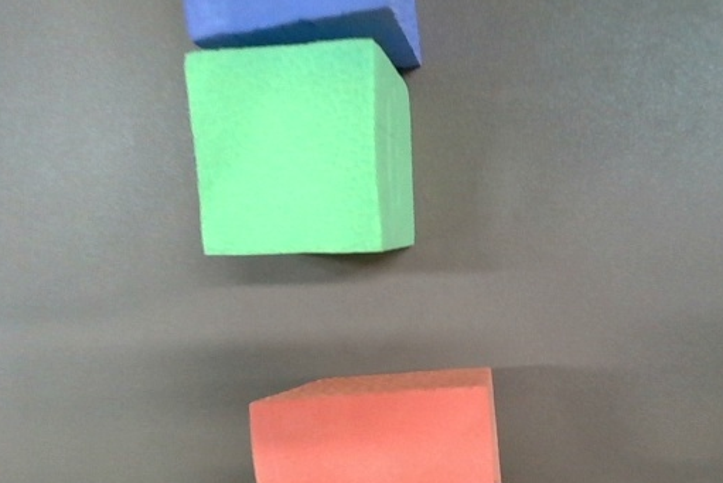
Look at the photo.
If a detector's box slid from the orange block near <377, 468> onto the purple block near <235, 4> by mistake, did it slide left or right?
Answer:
left
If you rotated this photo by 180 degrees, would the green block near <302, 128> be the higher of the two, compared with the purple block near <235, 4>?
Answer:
yes
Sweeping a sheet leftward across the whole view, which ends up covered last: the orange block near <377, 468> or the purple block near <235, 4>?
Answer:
the purple block
